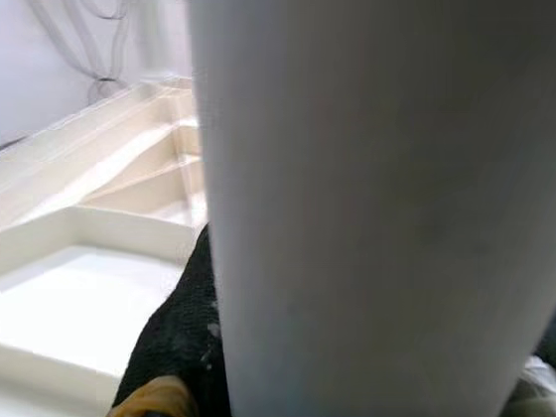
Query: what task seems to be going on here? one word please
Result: handling
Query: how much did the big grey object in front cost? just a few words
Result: can't tell from the photo
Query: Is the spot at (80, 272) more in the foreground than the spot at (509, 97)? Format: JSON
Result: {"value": false}
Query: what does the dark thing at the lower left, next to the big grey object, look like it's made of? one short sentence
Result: it looks like it's made of a dark knitted or woven fabric.
